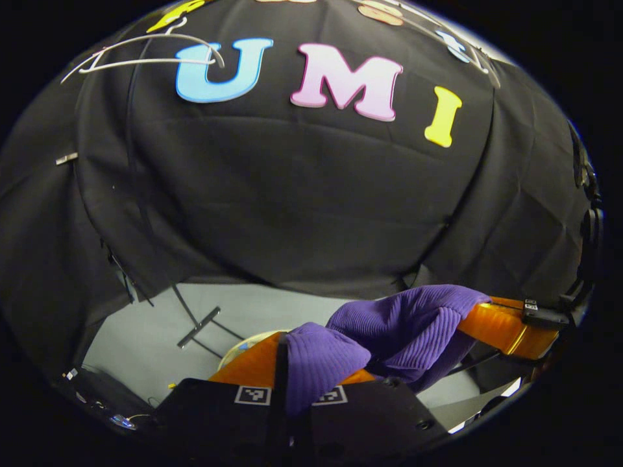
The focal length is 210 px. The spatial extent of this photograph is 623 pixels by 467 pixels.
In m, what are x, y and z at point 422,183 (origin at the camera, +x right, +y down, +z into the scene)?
(0.443, -0.226, 0.720)

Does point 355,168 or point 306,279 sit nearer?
point 355,168

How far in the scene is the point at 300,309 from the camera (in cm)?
96.3

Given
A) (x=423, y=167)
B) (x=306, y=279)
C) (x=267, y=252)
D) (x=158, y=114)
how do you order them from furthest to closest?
(x=306, y=279), (x=267, y=252), (x=423, y=167), (x=158, y=114)

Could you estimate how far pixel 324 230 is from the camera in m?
0.810

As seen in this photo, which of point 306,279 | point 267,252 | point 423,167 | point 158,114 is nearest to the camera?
point 158,114

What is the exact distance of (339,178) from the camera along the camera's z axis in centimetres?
67.9

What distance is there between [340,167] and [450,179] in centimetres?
50.0

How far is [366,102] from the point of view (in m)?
0.515

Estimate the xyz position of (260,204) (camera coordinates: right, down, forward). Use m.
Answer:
(-0.177, -0.116, 0.705)

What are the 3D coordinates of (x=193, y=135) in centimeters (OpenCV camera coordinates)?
(-37.0, -36.4, 52.1)

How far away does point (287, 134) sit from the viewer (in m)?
0.563

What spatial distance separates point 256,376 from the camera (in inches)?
2.66

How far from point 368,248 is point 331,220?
25.4 centimetres

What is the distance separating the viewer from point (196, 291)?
3.267ft

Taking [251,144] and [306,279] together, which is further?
[306,279]

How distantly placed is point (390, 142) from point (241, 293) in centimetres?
104.7

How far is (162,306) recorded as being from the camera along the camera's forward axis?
2.973 feet

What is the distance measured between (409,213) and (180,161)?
2.992 feet

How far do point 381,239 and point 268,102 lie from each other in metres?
0.749

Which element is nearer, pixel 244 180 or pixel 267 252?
pixel 244 180

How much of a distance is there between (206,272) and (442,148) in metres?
1.231

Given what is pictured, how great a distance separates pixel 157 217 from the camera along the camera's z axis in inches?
26.63
